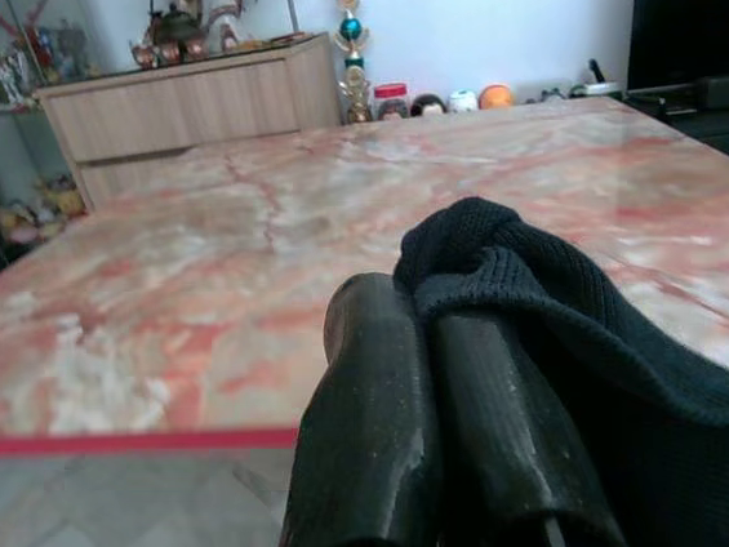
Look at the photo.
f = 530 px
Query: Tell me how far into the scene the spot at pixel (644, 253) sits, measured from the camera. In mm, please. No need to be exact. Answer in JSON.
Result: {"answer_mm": 438}
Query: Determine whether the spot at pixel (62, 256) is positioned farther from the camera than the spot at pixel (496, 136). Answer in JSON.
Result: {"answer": false}
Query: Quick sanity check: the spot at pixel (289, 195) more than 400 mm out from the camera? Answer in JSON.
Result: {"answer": true}
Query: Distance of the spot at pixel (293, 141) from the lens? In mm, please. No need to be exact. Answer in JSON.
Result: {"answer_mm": 1031}
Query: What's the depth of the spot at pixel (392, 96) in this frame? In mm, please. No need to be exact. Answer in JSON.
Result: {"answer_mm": 1460}
